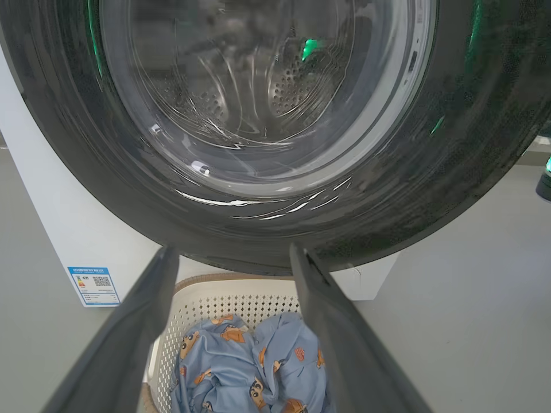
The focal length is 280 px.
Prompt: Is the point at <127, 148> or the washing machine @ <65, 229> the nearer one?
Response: the point at <127, 148>

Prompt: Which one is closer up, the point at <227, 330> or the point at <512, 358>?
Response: the point at <227, 330>

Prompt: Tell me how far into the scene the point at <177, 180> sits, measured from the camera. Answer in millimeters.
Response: about 357 millimeters

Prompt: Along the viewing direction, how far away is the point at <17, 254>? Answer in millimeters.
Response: about 590 millimeters

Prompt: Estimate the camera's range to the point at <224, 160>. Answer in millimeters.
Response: about 389 millimeters

